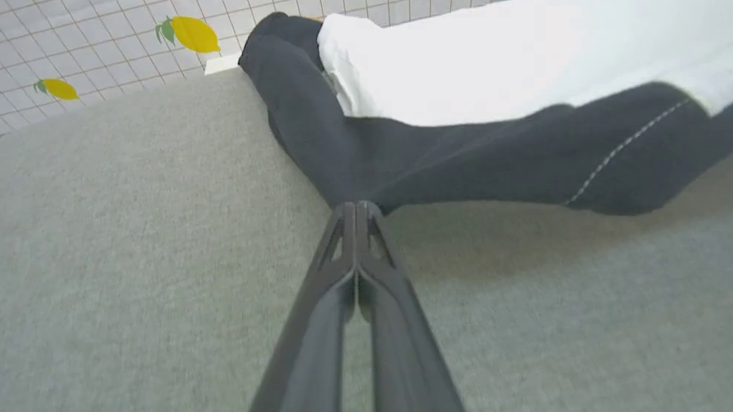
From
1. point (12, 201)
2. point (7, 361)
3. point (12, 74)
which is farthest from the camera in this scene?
point (12, 74)

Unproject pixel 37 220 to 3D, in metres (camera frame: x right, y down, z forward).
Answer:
(-0.217, 0.010, 0.220)

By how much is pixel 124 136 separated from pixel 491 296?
0.289m

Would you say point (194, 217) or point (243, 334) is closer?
point (243, 334)

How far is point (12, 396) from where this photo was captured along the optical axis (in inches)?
5.82

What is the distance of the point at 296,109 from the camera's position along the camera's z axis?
8.89 inches

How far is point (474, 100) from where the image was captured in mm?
246

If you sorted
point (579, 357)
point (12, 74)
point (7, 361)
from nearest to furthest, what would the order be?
1. point (579, 357)
2. point (7, 361)
3. point (12, 74)

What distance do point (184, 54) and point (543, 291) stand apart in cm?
87.6

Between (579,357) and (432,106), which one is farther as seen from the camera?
(432,106)

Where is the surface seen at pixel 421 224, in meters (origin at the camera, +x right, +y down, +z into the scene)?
(0.027, 0.009, 0.182)

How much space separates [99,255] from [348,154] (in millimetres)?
151

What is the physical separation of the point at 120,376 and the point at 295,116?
0.161m

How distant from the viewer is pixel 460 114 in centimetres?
24.0

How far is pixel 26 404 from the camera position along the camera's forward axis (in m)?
0.145

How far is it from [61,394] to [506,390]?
182mm

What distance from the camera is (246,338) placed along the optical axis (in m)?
0.154

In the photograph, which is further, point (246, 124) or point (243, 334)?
point (246, 124)

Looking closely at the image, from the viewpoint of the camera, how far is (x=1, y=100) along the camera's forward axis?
2.441ft

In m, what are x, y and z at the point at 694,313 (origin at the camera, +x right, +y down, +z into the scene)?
(0.126, 0.042, 0.144)

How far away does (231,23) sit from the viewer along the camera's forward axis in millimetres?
753

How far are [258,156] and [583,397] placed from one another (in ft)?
0.665

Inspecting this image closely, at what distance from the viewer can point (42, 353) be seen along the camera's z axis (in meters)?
0.159
